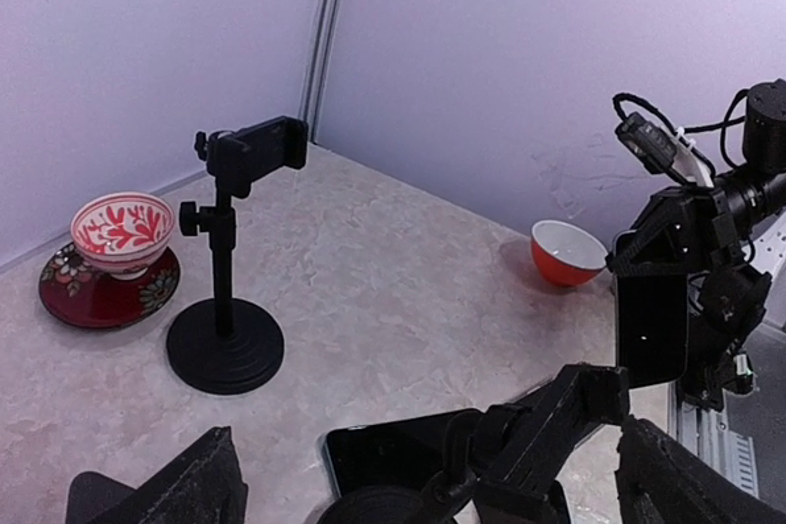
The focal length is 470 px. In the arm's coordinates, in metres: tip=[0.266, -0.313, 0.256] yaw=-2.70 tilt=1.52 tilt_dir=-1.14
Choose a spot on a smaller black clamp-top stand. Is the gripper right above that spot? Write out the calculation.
Smaller black clamp-top stand: at (224, 341)
Spot straight below the gripper: below the picture
Error right in the picture ≈ -0.134 m
Error up in the picture ≈ 0.228 m
Picture right, in the arm's axes = (cos(yaw), sin(yaw)) = (cos(-2.70), sin(-2.70)) = (-0.904, -0.427)
Picture up, in the arm's axes = (-sin(yaw), cos(yaw)) = (0.427, -0.904)
Move = error right × picture right + error up × picture up = -0.134 × (-0.904, -0.427) + 0.228 × (0.427, -0.904) = (0.218, -0.149) m
Target = tip + move = (0.266, -0.313) + (0.218, -0.149) = (0.484, -0.462) m
Length of the move = √(0.218² + (-0.149)²) = 0.264 m
Lined up (within 0.02 m)? 0.264 ≥ 0.02, so no
